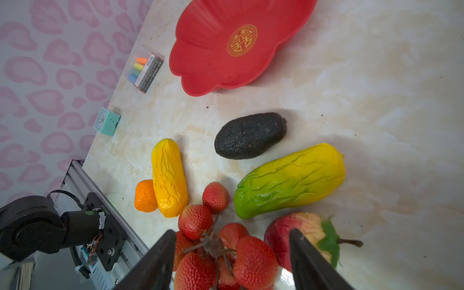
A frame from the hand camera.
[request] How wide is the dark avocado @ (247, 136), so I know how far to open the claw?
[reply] 1.9 inches
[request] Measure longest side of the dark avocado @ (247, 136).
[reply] 3.5 inches
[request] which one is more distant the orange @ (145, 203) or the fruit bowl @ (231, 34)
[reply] The fruit bowl
